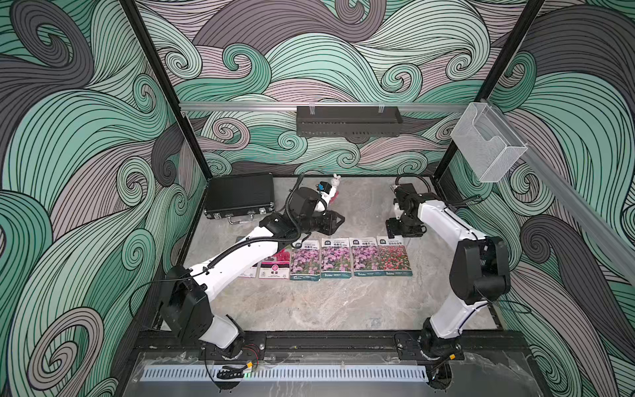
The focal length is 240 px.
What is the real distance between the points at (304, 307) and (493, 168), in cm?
77.8
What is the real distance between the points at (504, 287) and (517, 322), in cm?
48.8
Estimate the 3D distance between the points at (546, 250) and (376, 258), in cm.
50.0
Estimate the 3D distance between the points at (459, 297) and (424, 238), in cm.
52.9
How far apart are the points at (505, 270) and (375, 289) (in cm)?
45.8
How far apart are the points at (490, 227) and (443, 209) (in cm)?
47.5
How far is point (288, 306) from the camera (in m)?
0.831
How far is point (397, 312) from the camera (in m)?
0.823
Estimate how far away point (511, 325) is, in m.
0.821
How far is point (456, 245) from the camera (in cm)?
50.0
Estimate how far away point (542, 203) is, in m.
0.714
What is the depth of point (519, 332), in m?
0.784
